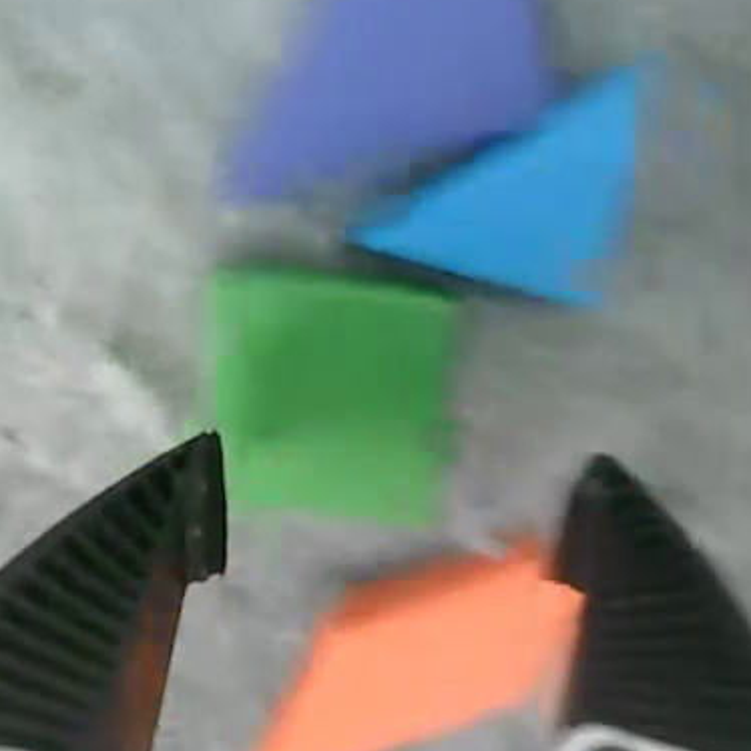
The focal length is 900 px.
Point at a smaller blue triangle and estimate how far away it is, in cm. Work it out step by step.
Position in the image: (523, 203)
Edges: (490, 151), (581, 302)
Apparent size = sqrt((581 - 490)^2 + (302 - 151)^2) = 176 px
Real size ≈ 2.6 cm
Distance = focal length * real size / apparent size = 900 * 2.6 / 176 = 13.3 cm
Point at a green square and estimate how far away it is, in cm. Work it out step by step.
Position in the image: (326, 386)
Edges: (321, 515), (339, 272)
Apparent size = sqrt((339 - 321)^2 + (515 - 272)^2) = 244 px
Real size ≈ 3.7 cm
Distance = focal length * real size / apparent size = 900 * 3.7 / 244 = 13.6 cm
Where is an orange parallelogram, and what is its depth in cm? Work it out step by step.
Position in the image: (412, 655)
Edges: (378, 581), (435, 737)
Apparent size = sqrt((435 - 378)^2 + (737 - 581)^2) = 166 px
Real size ≈ 2.8 cm
Distance = focal length * real size / apparent size = 900 * 2.8 / 166 = 15.2 cm
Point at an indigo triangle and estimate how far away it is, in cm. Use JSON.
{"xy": [412, 53], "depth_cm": 12.2}
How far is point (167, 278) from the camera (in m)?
0.137
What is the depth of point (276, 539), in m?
0.149
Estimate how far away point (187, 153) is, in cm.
13.3
